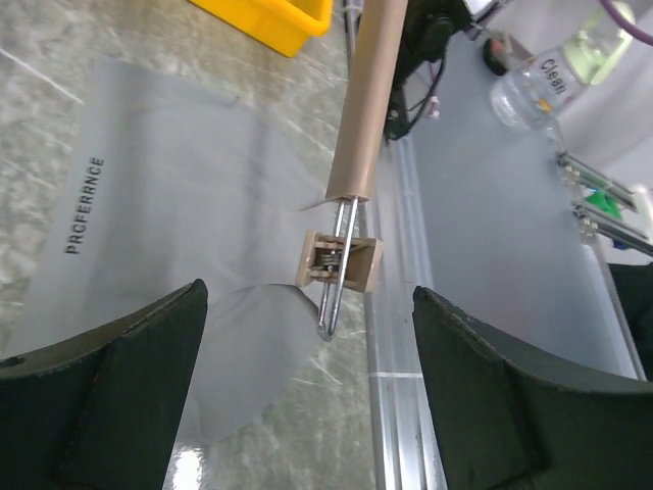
1. The surface at (x=254, y=189) and the surface at (x=335, y=473): which one is nearer to the camera?
Out of the surface at (x=254, y=189) and the surface at (x=335, y=473), closest to the camera is the surface at (x=335, y=473).
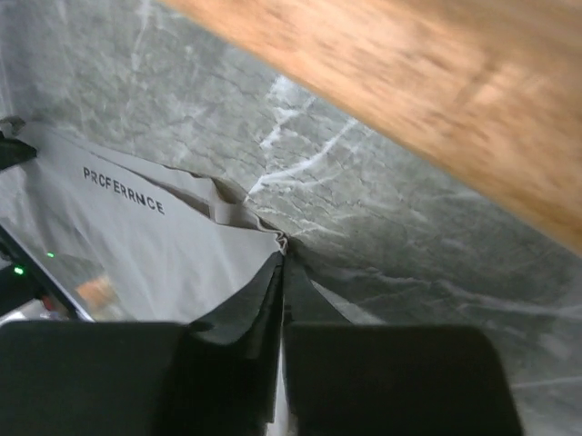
2. The surface at (x=352, y=153) and the surface at (x=524, y=203): which one is nearer to the camera?
Out of the surface at (x=352, y=153) and the surface at (x=524, y=203), closest to the camera is the surface at (x=524, y=203).
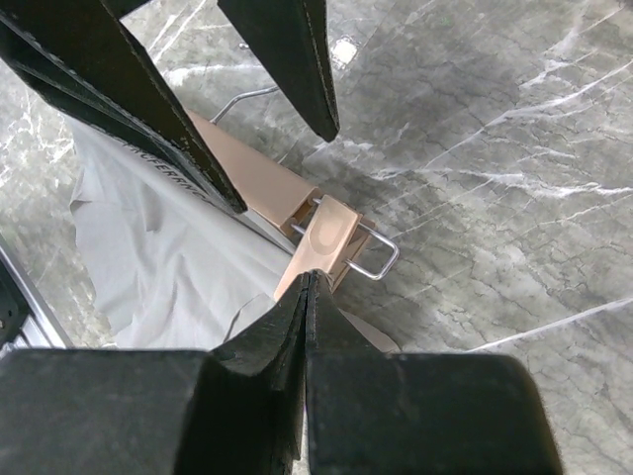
3. The surface at (x=590, y=430) and the surface at (x=270, y=414): which one is nearer to the camera?
Out of the surface at (x=590, y=430) and the surface at (x=270, y=414), closest to the camera is the surface at (x=270, y=414).
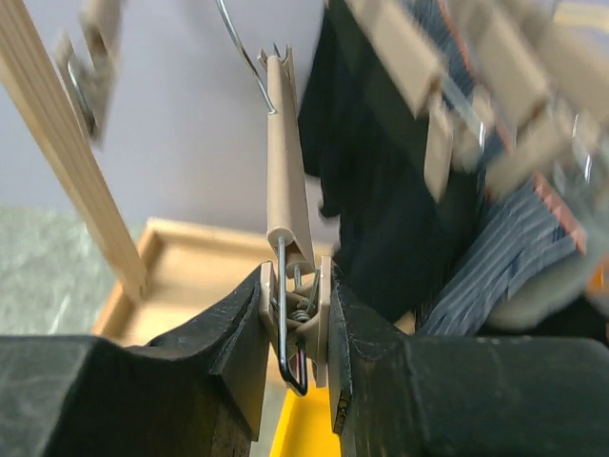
4. The surface at (x=528, y=269) and the surface at (x=474, y=321): which one is nearer to the camera?
Out of the surface at (x=528, y=269) and the surface at (x=474, y=321), closest to the camera is the surface at (x=528, y=269).
